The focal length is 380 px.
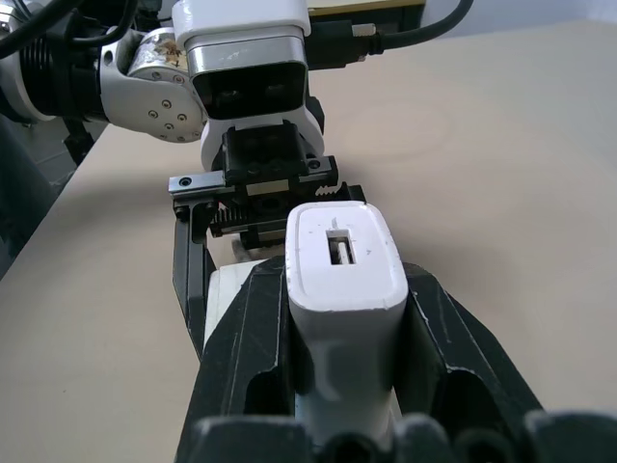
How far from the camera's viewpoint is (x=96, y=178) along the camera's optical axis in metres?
0.29

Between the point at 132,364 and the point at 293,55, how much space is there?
132 millimetres

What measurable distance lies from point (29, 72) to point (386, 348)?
0.807 feet

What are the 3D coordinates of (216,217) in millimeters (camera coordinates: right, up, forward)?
(-38, 6, 168)

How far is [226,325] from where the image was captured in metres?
0.07

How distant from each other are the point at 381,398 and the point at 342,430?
0.47 inches

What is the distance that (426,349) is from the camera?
6.4 centimetres

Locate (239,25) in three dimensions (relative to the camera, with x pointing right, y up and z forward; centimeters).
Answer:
(-2.0, 6.5, 12.0)

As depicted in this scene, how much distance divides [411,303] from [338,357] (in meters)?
0.02

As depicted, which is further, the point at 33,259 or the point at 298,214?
the point at 33,259

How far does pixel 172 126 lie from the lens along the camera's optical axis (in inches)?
9.43

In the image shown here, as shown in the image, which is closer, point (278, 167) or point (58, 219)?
point (278, 167)

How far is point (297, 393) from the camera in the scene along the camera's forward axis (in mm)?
77

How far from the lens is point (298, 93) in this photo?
0.491 feet

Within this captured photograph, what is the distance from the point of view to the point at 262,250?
19.3 cm

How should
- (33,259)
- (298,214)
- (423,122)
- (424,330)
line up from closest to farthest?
(424,330)
(298,214)
(33,259)
(423,122)

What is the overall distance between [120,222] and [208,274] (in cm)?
12.9

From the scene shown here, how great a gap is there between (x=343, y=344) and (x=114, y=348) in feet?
0.42

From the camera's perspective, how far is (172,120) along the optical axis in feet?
0.77

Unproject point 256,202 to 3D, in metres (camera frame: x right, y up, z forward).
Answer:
(-0.020, 0.012, 0.166)

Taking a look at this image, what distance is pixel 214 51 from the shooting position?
12.2 cm

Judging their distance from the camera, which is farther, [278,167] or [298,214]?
[278,167]

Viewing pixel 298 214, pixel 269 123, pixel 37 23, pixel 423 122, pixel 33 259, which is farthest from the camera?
pixel 423 122
